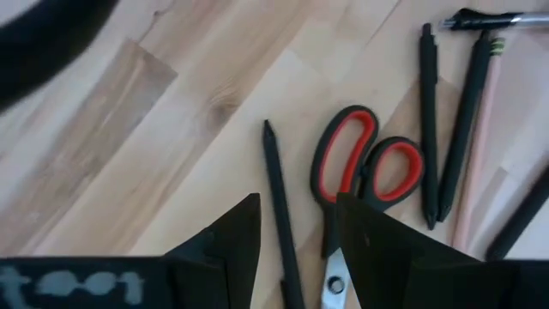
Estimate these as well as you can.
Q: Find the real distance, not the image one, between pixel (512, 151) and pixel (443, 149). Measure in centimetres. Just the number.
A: 5.7
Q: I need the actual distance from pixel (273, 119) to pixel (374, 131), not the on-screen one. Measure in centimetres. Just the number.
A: 6.8
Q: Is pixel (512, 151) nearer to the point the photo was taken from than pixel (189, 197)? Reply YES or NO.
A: NO
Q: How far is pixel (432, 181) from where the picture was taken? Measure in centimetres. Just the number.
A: 19.0
